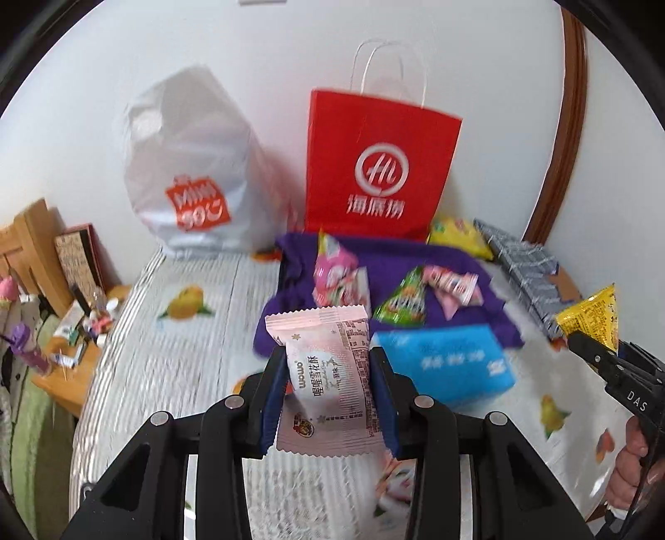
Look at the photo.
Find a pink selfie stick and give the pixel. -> can't see any pink selfie stick
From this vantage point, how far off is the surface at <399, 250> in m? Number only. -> 0.433
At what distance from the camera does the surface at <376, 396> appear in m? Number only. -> 0.098
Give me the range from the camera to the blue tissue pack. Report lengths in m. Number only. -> 0.221
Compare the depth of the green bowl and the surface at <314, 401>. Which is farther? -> not in view
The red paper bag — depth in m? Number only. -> 0.353
